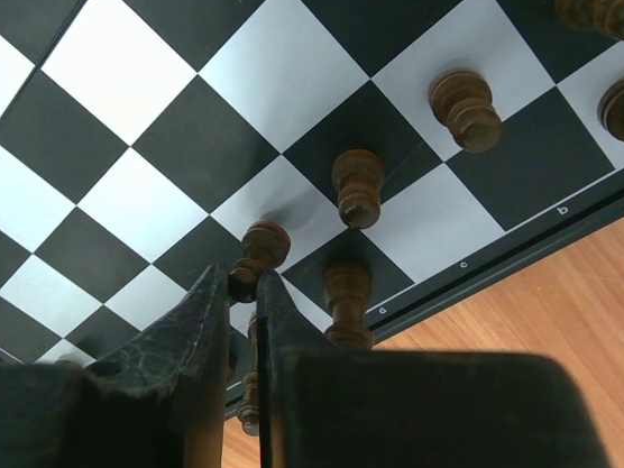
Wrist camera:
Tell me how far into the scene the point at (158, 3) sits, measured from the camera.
about 127 millimeters

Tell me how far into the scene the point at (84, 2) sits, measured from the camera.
about 127 millimeters

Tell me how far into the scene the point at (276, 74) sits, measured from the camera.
about 138 millimeters

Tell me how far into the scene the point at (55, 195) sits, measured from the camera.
about 167 millimeters

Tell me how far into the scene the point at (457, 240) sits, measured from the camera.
about 169 millimeters

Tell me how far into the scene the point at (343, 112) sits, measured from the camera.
about 144 millimeters

